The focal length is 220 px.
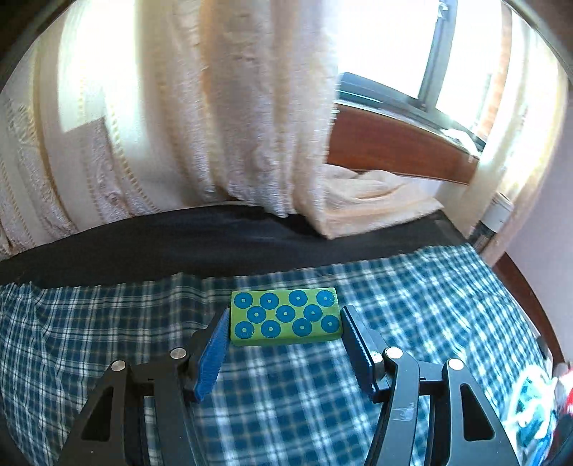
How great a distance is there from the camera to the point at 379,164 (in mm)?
355

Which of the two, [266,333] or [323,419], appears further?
[323,419]

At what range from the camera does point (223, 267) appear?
24.5 cm

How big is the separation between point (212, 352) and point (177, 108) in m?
0.179

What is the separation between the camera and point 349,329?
97 millimetres

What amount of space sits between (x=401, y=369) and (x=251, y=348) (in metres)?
0.151

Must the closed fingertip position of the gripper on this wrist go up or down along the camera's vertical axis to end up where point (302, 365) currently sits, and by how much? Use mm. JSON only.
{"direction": "down", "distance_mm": 67}

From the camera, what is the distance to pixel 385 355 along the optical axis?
2.87 inches

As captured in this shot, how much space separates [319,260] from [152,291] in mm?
200

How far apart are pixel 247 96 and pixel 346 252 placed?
22.1 centimetres

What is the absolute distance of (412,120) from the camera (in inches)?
13.04

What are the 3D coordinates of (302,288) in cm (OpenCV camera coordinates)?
(1.6, 3.9, 24.1)

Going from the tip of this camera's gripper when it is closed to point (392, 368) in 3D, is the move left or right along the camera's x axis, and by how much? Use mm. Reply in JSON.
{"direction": "right", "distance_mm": 39}

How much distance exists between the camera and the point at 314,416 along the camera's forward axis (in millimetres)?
150

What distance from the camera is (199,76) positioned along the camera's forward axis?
0.373ft

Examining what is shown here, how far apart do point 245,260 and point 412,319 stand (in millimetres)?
212

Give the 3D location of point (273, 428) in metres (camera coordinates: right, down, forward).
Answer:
(-0.012, 0.143, 0.139)

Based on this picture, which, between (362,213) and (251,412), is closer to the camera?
(251,412)

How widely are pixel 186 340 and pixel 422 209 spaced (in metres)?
0.464

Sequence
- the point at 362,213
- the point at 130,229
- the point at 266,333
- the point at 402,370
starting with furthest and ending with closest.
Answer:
the point at 362,213 → the point at 130,229 → the point at 266,333 → the point at 402,370

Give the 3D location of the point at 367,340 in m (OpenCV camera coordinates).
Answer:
(0.033, 0.037, 0.083)

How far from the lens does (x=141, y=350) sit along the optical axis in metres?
0.162

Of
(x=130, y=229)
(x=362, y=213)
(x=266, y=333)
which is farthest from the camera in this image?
(x=362, y=213)

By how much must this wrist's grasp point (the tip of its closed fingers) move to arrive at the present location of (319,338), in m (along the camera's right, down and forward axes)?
(0.016, 0.008, -0.025)

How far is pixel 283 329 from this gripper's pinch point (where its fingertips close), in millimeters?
25

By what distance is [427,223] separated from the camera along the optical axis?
14.98 inches

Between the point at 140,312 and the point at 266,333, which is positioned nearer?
the point at 266,333
